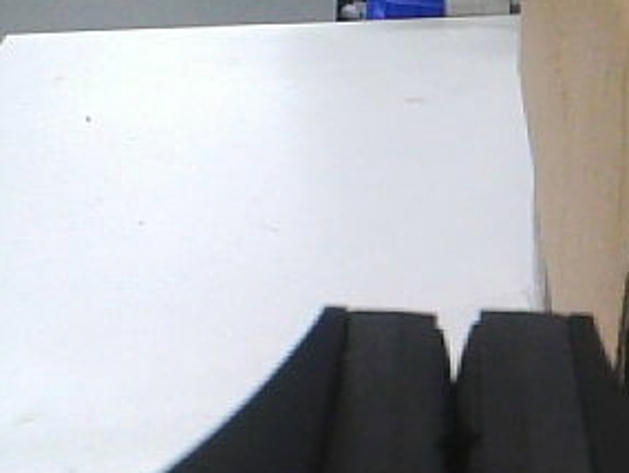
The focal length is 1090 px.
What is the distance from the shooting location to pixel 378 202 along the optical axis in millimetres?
593

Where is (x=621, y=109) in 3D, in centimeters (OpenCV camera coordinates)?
(5.6, -2.3, 19.4)

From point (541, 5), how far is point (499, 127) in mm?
308

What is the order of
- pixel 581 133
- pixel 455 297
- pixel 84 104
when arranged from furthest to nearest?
pixel 84 104 > pixel 455 297 > pixel 581 133

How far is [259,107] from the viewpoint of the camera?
68.6 cm

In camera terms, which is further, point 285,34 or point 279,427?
point 285,34

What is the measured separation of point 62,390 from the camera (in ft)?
1.61

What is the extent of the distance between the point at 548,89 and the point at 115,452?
240mm

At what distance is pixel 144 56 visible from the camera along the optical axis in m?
0.75

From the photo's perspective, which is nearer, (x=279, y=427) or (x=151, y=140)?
(x=279, y=427)

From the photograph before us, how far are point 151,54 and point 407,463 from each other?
0.69 meters

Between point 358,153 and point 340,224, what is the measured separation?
0.229 ft

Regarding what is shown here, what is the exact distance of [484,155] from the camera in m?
0.62

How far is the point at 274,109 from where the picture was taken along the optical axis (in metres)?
0.68

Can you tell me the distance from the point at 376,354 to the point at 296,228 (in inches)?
18.73

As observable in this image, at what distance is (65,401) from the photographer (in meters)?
0.49

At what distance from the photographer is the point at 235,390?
1.589 feet

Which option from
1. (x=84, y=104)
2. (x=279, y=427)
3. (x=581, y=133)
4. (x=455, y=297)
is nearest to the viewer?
(x=279, y=427)

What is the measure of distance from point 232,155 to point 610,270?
0.46 m

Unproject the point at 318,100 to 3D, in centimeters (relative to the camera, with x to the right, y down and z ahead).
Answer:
(0.2, -8.6, 68.6)

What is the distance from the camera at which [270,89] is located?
704mm

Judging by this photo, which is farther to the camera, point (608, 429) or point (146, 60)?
point (146, 60)

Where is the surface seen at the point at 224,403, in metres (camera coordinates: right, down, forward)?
(-0.038, 0.070, 0.479)
